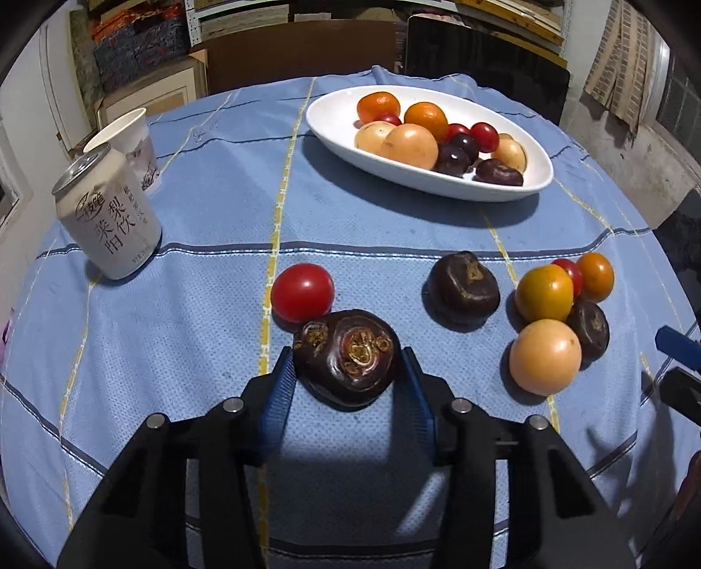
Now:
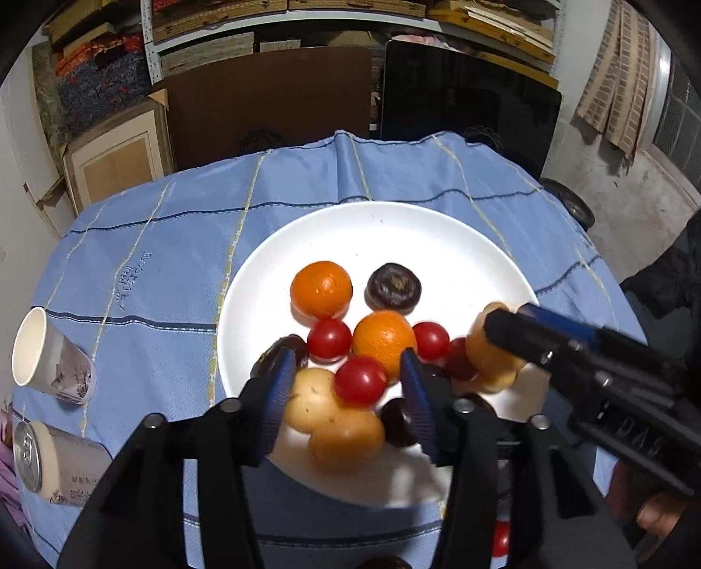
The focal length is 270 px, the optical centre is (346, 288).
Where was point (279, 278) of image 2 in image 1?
[344, 111]
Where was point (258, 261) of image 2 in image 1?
[330, 99]
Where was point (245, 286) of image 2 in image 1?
[322, 106]
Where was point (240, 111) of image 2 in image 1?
[275, 71]
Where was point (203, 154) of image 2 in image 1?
hidden
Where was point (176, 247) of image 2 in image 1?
[249, 114]
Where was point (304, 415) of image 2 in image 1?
[376, 137]
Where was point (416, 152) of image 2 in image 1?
[437, 84]
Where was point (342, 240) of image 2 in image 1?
hidden
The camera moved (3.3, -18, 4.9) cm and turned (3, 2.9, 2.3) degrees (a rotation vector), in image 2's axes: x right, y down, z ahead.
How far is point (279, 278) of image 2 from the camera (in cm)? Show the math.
Match in image 1: (344, 111)
Lens distortion: too large to triangulate
Depth ≈ 22.2 cm
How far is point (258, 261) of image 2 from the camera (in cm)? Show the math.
Match in image 1: (330, 99)
Lens distortion: too large to triangulate
Depth ≈ 21.4 cm
